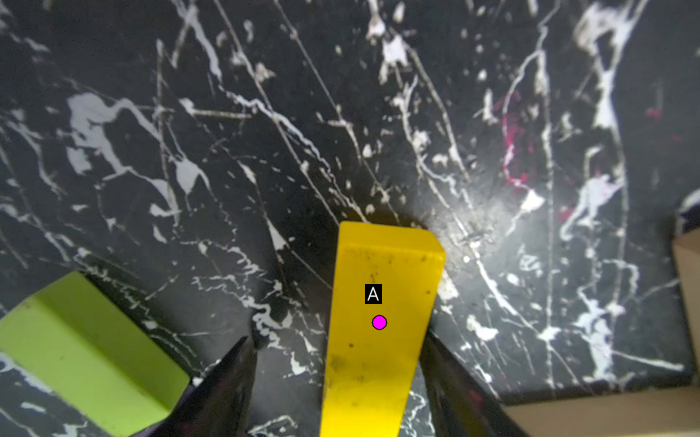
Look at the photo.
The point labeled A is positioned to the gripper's right.
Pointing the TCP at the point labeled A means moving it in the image up.
